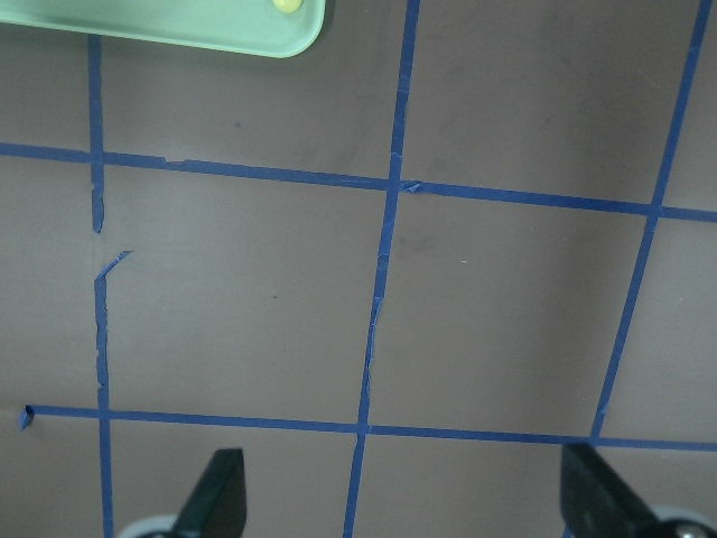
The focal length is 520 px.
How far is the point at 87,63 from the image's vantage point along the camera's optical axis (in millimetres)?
399

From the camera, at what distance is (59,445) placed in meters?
0.49

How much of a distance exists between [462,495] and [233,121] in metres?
0.42

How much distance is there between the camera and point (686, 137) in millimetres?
442

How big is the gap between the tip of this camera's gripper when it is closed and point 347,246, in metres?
0.30

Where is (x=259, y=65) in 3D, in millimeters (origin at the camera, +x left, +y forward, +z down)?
(79, 406, -161)

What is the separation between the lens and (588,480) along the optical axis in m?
0.13

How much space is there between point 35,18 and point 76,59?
0.04 m

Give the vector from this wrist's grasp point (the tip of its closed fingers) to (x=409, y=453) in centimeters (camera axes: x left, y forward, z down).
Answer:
(-3.7, 35.7, 12.4)

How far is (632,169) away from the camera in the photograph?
44.8 centimetres

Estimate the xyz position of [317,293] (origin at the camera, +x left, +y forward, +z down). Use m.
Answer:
(0.038, 0.464, 0.020)

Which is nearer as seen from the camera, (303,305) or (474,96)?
(474,96)

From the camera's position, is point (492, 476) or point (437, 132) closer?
point (437, 132)

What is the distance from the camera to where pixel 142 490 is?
512 millimetres

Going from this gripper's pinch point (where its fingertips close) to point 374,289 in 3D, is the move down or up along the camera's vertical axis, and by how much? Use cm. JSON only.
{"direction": "up", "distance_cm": 4.1}

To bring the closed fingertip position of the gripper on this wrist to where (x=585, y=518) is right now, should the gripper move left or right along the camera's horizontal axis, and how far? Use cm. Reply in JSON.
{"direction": "right", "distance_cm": 4.4}

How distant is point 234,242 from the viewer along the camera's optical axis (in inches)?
17.57

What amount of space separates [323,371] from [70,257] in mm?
241

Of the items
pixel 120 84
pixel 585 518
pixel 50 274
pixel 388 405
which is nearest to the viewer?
pixel 585 518

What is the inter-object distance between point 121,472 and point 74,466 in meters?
0.04

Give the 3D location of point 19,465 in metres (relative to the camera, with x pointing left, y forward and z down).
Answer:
(0.327, 0.497, 0.187)

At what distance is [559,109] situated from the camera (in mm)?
430

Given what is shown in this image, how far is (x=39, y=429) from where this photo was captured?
486 millimetres

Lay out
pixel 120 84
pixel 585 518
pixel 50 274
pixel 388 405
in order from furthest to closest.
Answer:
pixel 388 405, pixel 50 274, pixel 120 84, pixel 585 518

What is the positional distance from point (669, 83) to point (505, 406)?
319 mm

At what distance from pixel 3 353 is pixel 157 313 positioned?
144mm

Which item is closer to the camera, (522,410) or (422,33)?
(422,33)
